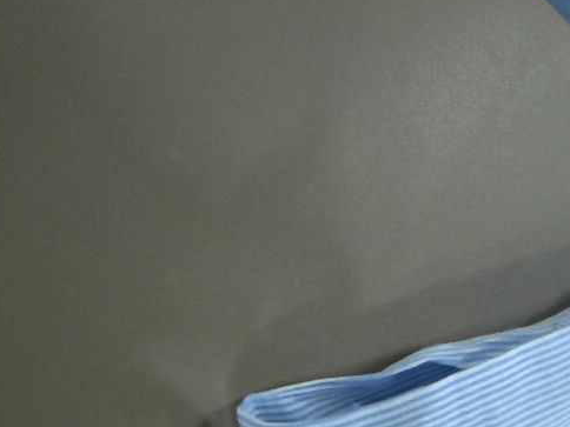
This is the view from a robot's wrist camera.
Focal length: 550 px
What is the depth value of pixel <88, 319>?
a. 150 mm b. 224 mm

a.

What's the camera's distance to pixel <166, 15>?
a. 159 mm b. 82 mm

a.

In three-dimensional space, how far apart are pixel <88, 319> and pixel <379, 86>?
a. 115 mm b. 68 mm c. 24 mm d. 41 mm

a.

Please compute the straight-line distance between pixel <166, 15> and pixel <395, 80>.
a. 37 mm b. 76 mm c. 156 mm d. 322 mm

b.

depth of pixel <140, 37>
a. 80 mm b. 156 mm

b.

Looking at this photo, what's the depth of pixel <395, 80>?
a. 379 mm b. 183 mm c. 88 mm d. 42 mm

b.

Please identify which of pixel <317, 107> and pixel <547, 259> is nearest the camera.
a. pixel <317, 107> b. pixel <547, 259>

a.

How far away does pixel <379, 86> sit from the point where this was shot?
a. 181 mm b. 105 mm

a.

